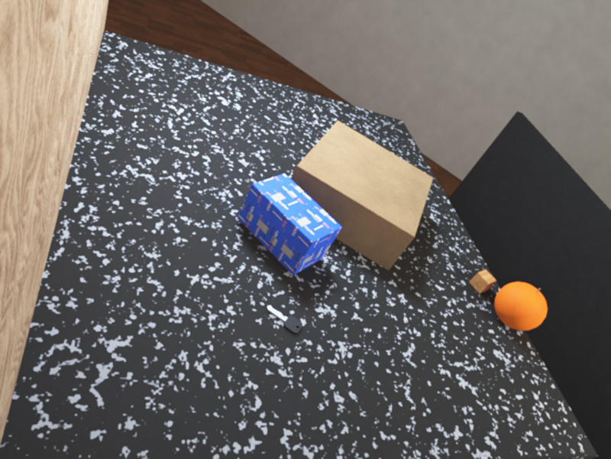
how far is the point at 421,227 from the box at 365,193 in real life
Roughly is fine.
210 mm
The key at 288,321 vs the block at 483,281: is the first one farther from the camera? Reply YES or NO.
NO
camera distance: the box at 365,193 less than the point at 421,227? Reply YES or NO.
YES
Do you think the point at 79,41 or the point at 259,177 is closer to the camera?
The point at 79,41
